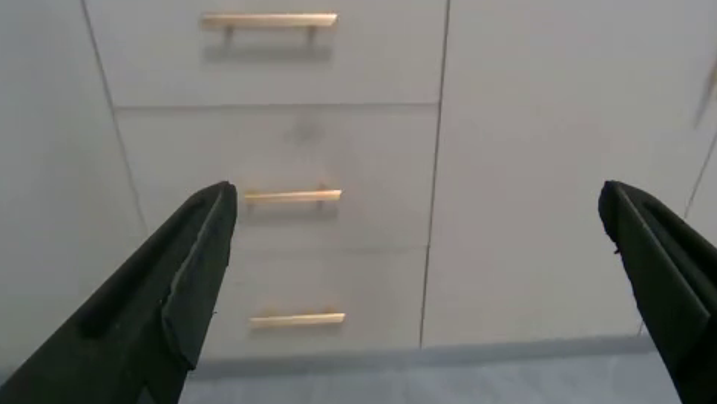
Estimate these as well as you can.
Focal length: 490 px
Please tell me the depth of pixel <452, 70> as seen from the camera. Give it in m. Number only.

0.595

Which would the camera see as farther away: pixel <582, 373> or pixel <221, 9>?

pixel <582, 373>

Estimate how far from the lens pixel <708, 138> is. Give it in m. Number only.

0.682

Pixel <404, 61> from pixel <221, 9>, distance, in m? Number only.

0.214

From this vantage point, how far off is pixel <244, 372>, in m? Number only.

0.918

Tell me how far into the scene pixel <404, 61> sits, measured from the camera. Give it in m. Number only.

0.585

